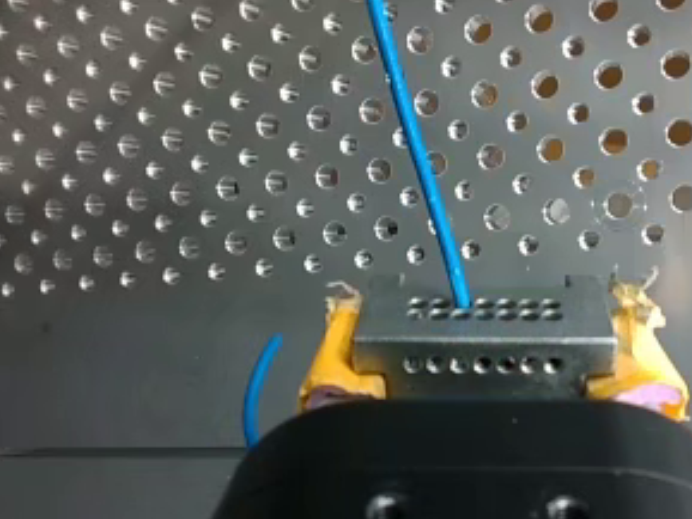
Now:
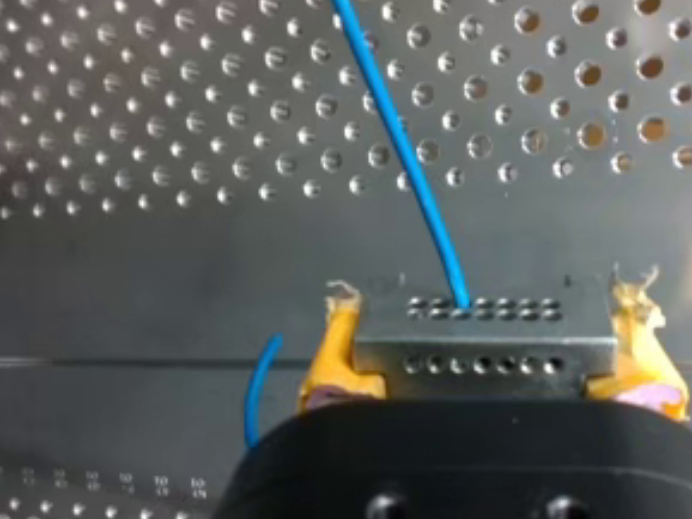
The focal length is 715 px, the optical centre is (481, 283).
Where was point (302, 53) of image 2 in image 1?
[298, 123]
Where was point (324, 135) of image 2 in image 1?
[324, 206]
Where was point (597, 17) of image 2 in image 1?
[620, 82]
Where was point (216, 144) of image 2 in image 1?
[206, 217]
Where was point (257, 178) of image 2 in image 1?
[252, 253]
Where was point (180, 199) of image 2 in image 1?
[170, 277]
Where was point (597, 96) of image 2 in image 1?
[621, 162]
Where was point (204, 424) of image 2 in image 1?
[202, 516]
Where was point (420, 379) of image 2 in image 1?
moved
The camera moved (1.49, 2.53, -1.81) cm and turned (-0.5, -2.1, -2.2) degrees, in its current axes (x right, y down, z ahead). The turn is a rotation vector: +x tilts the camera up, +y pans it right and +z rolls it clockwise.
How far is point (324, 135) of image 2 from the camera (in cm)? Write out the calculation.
Match in image 1: (324, 206)
Lens distortion: small
Without the rotation = (324, 206) rotated by (0.5, 2.1, 2.2) degrees = (354, 195)
Disparity in y = 195 - 135 = 60 px
Pixels from centre = 195 - 283 = -88 px
Depth = (focal length · move down - pixels from centre · move ahead) / disparity = (715 · 2.53 - (-88) · (-1.81)) / 60 = (1808.95 - 159.28) / 60 = 1649.67 / 60 = 27.5 cm
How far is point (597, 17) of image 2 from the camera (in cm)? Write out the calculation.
Match in image 1: (620, 82)
Lens distortion: small
Without the rotation = (620, 82) rotated by (0.5, 2.1, 2.2) degrees = (656, 80)
Disparity in y = 80 - 17 = 63 px
Pixels from centre = 80 - 283 = -203 px
Depth = (focal length · move down - pixels from centre · move ahead) / disparity = (715 · 2.53 - (-203) · (-1.81)) / 63 = (1808.95 - 367.43) / 63 = 1441.52 / 63 = 22.9 cm
